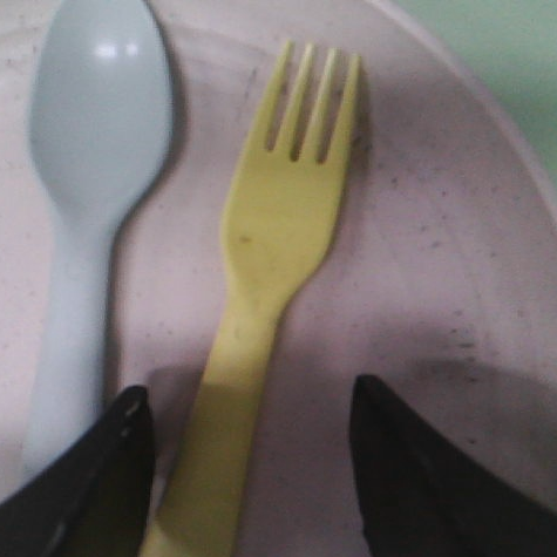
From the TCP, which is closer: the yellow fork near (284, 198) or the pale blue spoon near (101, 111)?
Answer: The yellow fork.
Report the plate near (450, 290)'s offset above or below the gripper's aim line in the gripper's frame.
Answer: 0.019 metres up.
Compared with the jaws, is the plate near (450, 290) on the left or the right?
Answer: Right.
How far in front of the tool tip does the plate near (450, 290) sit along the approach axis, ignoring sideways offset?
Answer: Roughly 0.026 metres.
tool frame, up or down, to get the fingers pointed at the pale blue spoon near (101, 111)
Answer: Up.
